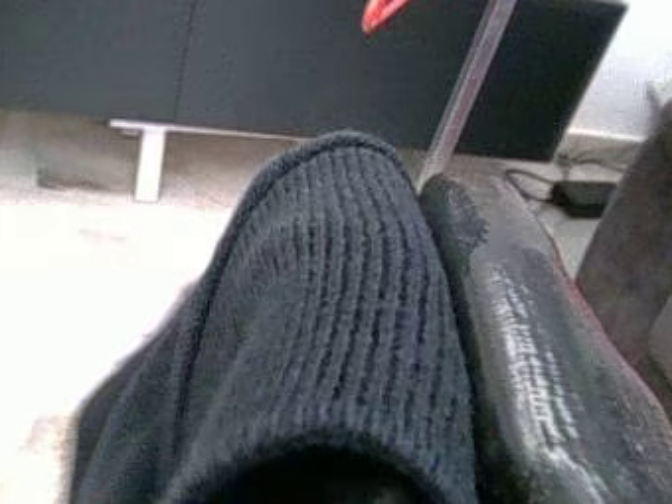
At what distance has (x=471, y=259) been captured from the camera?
74 millimetres

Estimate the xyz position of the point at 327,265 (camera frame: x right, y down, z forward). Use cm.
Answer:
(-0.1, 0.1, 6.7)

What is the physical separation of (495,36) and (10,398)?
78.9cm

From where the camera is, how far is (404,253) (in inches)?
2.73

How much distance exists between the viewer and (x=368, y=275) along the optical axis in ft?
0.22

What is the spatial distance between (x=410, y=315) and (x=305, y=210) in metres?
0.02

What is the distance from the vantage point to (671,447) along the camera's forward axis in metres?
0.08

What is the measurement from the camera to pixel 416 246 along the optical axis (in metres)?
0.07

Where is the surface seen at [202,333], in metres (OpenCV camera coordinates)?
(-0.014, 0.008, 0.082)

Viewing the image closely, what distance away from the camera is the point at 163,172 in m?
1.61

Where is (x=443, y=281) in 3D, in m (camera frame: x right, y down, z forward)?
(0.009, 0.003, 0.071)

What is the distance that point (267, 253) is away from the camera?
0.07 m

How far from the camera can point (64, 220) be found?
55.92 inches

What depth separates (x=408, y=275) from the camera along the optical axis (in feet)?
0.22
